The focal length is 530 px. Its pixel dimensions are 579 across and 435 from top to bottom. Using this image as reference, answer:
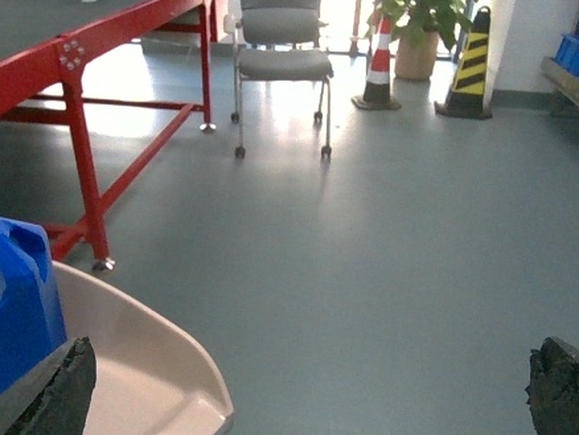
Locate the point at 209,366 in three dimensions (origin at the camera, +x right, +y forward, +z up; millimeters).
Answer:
(-37, 238, -69)

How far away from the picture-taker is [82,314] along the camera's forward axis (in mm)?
258

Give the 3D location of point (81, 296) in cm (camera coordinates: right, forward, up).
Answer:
(-10.4, 25.7, -4.0)

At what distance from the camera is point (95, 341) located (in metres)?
0.26

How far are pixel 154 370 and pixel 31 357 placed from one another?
6.2cm

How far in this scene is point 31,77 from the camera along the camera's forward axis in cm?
129.6

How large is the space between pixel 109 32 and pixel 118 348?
1668 mm

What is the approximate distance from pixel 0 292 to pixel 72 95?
1463 millimetres

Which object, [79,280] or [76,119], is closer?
[79,280]

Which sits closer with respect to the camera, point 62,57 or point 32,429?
point 32,429

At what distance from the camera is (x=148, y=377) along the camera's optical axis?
9.81 inches

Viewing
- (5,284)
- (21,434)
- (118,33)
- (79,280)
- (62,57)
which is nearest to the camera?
(21,434)

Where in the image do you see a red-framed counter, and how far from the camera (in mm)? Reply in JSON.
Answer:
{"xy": [79, 56], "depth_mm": 1520}

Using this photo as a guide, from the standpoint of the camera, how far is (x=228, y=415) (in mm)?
231

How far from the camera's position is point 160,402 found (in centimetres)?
23.9

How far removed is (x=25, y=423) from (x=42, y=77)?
146.6 cm

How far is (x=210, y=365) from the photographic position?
0.24m

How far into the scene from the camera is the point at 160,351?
0.808 feet

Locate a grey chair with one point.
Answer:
[279, 20]
